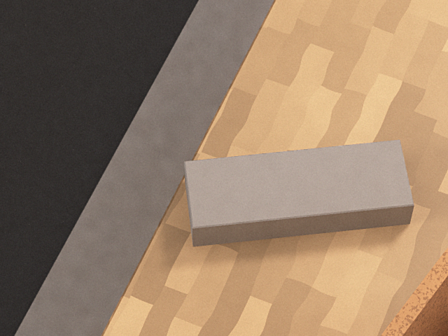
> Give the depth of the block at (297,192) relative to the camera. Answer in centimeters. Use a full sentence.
The block at (297,192) appears at a camera distance of 108.9 centimetres.
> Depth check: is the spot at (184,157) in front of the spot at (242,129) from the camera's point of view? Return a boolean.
false
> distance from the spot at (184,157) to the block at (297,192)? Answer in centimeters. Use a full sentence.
The straight-line distance between the spot at (184,157) and the block at (297,192) is 104.1 centimetres.
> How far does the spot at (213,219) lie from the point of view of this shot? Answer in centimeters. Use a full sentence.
The camera sees the spot at (213,219) at a depth of 107.7 centimetres.
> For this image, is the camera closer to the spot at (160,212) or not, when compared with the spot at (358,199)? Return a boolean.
false
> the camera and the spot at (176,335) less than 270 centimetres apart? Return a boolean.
true
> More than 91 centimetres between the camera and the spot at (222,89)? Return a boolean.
true
